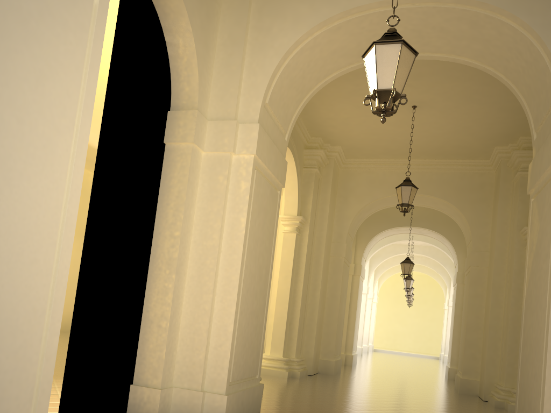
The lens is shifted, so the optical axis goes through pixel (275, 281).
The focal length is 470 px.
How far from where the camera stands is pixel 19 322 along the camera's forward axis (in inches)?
109

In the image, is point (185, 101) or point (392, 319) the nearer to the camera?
point (185, 101)

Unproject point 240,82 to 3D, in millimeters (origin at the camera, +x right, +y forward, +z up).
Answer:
(-470, 6376, 2695)

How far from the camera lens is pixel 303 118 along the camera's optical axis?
470 inches

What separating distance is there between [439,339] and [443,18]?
35060 millimetres

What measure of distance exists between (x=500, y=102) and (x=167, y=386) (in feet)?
29.7

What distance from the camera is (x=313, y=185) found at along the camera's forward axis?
513 inches

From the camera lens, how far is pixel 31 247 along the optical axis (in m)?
2.82

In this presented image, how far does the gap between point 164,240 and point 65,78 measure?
3.17 meters

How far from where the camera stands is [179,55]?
603 centimetres

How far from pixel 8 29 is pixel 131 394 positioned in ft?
14.2

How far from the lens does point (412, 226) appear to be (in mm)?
18294

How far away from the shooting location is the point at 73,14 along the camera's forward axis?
2977mm

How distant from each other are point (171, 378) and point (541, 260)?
4.78 m

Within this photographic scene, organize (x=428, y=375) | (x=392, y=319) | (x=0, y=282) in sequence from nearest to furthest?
1. (x=0, y=282)
2. (x=428, y=375)
3. (x=392, y=319)

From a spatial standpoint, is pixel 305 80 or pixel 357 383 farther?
pixel 357 383

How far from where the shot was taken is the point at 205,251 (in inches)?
244

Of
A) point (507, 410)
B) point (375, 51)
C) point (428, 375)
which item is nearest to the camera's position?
point (375, 51)

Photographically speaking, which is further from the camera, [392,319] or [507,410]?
[392,319]

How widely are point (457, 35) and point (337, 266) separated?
8502 mm

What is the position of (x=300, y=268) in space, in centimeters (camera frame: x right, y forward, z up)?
(68, 1287, 37)

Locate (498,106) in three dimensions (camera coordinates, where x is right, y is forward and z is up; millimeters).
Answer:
(4850, 10246, 3817)

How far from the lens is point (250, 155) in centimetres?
627
